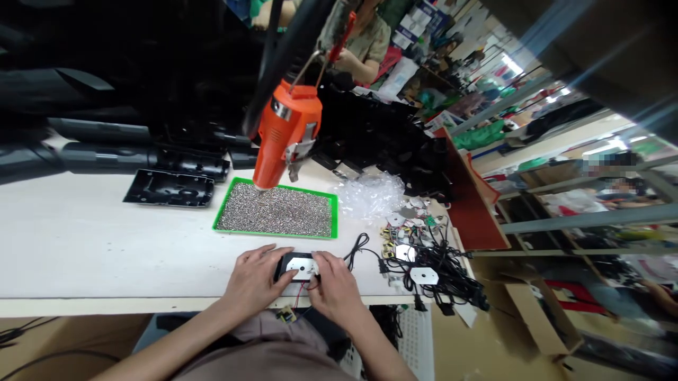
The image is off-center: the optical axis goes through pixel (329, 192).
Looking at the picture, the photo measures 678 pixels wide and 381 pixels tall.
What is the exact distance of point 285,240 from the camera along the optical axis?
14.49 inches

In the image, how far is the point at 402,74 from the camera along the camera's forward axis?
9.396ft

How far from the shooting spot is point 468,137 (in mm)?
2772

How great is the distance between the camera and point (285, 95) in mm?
103

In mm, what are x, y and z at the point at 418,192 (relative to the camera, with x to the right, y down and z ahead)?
(356, 0, 675)

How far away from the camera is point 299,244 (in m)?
0.373

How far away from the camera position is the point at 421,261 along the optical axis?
480mm

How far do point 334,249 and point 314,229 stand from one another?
0.275 feet

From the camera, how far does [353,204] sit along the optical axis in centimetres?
45.5

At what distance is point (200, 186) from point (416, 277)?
22.84 inches

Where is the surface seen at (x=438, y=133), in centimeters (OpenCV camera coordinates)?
(59.0, -42.3, 90.6)

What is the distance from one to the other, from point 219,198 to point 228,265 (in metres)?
0.171

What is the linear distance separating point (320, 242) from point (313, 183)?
219 mm

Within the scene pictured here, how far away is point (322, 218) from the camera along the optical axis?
16.29 inches

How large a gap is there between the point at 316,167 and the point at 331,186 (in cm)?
9.9

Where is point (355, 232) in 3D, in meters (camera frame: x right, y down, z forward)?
(0.069, 0.140, 0.449)

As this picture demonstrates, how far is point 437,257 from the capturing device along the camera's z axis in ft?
1.521
